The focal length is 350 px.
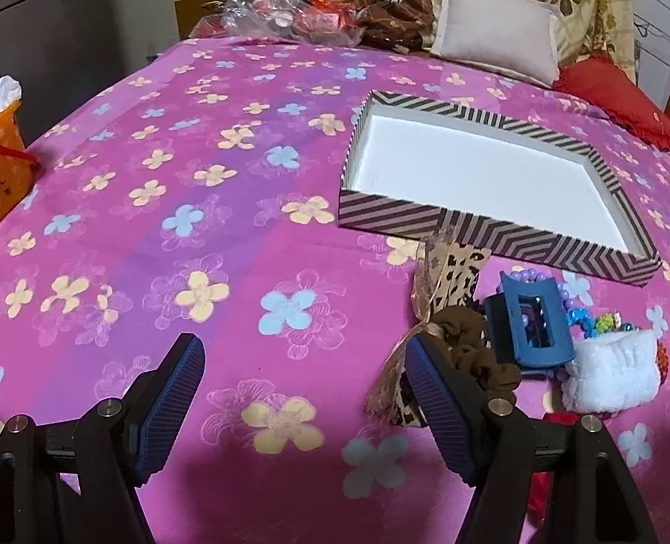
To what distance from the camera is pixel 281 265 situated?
9.90 inches

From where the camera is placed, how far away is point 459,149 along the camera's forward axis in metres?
0.373

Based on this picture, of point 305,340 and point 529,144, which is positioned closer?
point 305,340

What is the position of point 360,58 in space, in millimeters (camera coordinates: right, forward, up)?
(62, 620, 443)

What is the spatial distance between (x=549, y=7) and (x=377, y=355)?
125.3 cm

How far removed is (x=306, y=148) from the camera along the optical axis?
1.173 feet

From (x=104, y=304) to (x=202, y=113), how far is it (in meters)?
0.325

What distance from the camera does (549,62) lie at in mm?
728

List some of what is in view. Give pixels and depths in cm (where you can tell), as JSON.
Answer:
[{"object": "brown scrunchie", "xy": [470, 348], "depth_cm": 18.0}, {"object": "leopard ribbon", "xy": [458, 273], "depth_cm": 20.9}, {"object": "white fluffy scrunchie", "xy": [612, 373]}, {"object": "striped box", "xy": [394, 217], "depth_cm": 25.9}]

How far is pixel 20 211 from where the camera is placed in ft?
0.924

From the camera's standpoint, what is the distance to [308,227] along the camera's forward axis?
0.278 m

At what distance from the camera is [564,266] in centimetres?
25.6

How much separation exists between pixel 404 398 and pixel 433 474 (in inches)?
1.94

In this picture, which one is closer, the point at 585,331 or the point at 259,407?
the point at 259,407

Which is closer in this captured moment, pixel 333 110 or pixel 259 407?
pixel 259 407

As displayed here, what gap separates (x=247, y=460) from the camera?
163 mm

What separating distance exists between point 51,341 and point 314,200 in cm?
25.2

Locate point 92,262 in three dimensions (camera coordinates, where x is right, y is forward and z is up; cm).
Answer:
(-20.7, 24.2, 0.5)
